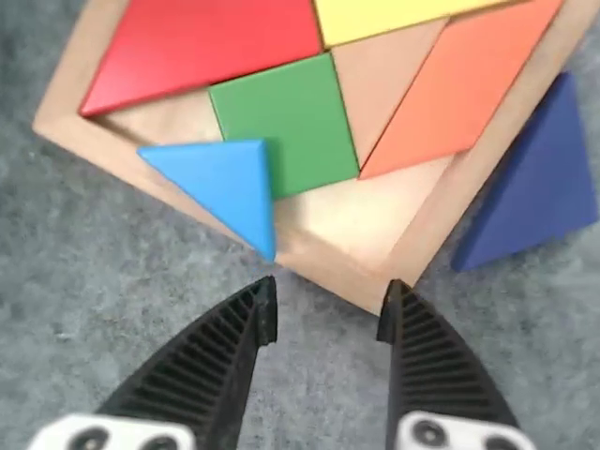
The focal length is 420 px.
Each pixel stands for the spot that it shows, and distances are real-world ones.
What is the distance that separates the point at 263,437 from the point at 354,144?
0.366 ft

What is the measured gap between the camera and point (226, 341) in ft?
0.328

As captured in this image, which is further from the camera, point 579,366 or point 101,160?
point 579,366

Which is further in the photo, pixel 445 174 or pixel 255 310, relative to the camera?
pixel 445 174

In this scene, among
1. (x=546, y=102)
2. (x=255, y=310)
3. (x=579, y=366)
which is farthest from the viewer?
(x=579, y=366)

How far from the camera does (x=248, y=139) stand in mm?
123

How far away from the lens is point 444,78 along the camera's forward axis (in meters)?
0.124

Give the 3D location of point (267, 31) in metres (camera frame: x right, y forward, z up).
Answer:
(-0.008, 0.117, 0.052)

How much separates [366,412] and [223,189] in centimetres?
10.1

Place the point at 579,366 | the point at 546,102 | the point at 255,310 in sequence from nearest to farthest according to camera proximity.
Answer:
the point at 255,310 < the point at 546,102 < the point at 579,366

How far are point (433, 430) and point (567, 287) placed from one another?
10.8cm

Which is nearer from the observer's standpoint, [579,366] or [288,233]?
[288,233]

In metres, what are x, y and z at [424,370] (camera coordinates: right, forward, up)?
(0.027, 0.091, -0.032)

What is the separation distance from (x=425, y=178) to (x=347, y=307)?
0.051m

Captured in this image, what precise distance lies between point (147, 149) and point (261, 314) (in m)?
0.054

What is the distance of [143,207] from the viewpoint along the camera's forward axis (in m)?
0.136

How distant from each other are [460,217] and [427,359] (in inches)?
2.25

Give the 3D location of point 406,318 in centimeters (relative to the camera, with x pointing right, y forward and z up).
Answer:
(2.8, 10.7, -2.5)

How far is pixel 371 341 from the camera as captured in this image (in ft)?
0.500

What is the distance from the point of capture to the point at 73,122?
11.9 centimetres

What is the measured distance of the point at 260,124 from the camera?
0.123 m

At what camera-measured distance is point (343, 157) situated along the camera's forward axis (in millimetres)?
127

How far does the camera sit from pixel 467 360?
0.092m
